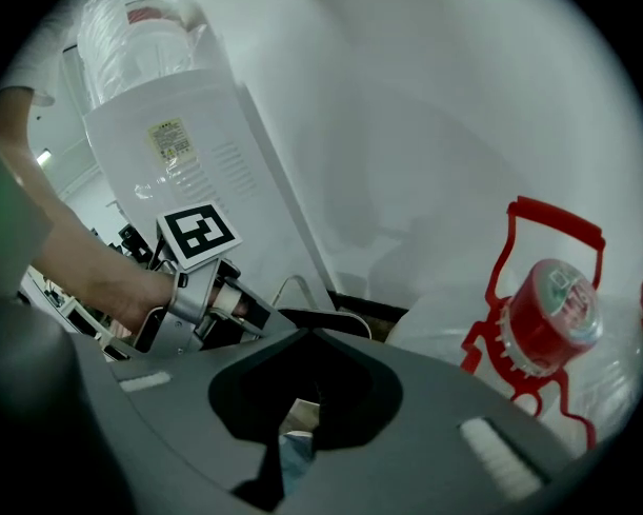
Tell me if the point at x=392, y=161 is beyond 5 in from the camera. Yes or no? Yes.
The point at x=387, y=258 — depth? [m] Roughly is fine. I'd estimate 0.35 m.
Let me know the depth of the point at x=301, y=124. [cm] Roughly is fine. The camera is 23 cm from the point at x=301, y=124.
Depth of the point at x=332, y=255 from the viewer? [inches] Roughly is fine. The point at x=332, y=255 sits about 18 in away.
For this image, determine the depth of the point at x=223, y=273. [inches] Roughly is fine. I'd estimate 5 in.
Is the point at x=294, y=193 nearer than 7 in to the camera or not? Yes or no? No.
